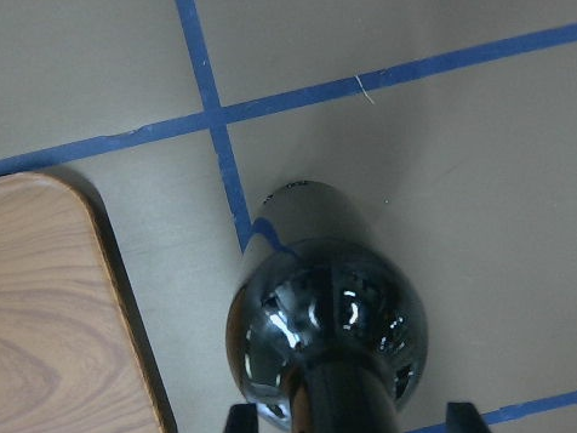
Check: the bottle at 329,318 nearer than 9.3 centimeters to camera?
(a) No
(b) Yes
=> (a)
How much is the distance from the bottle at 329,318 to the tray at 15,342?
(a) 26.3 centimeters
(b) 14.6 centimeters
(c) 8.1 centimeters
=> (a)
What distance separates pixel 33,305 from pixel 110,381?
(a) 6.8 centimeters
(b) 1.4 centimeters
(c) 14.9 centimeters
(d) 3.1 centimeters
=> (a)
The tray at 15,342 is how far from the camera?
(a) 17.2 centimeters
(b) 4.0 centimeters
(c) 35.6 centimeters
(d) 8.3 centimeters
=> (c)
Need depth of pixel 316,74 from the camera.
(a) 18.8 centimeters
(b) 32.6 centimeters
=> (b)
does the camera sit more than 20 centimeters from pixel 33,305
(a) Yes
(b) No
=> (a)
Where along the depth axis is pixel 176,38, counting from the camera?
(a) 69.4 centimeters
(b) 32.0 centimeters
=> (b)
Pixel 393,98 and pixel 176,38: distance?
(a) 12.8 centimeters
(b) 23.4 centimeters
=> (a)
